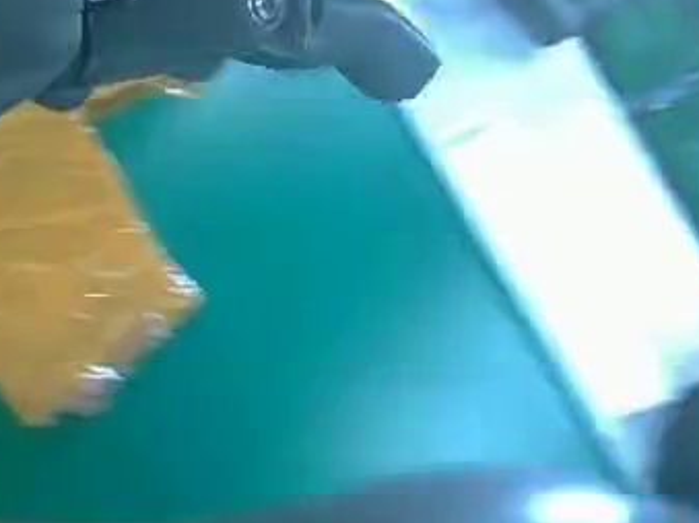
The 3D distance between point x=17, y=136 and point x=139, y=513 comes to 7.2 in.
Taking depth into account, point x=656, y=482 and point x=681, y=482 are 0.8 in apart.
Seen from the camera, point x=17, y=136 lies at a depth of 15.9 in.
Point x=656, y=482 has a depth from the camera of 32.5 in.
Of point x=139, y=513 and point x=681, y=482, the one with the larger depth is point x=681, y=482.
